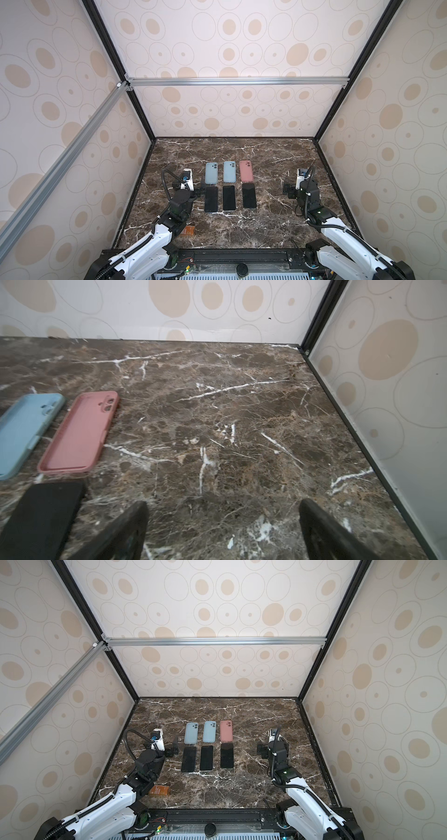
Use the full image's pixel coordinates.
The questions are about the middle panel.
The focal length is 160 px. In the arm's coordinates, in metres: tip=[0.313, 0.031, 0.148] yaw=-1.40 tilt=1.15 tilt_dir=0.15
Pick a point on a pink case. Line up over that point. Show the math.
Pink case: pixel (79, 432)
Spot straight below the gripper: (216, 533)
Gap right in the image: about -0.238 m
Gap up in the image: about 0.133 m
Image right, in the arm's axes = (cos(yaw), sin(yaw)) = (cos(-1.40), sin(-1.40)) = (0.170, -0.985)
Image up, in the arm's axes = (-sin(yaw), cos(yaw)) = (0.985, 0.170)
Move = gap right * image right + gap up * image up = -0.238 * (0.170, -0.985) + 0.133 * (0.985, 0.170) = (0.091, 0.257) m
Goal = tip + move = (0.313, 0.031) + (0.091, 0.257) = (0.404, 0.288) m
Distance to move = sqrt(0.091^2 + 0.257^2) = 0.273 m
Lined up to begin with (within 0.02 m)? 0.273 >= 0.02, so no
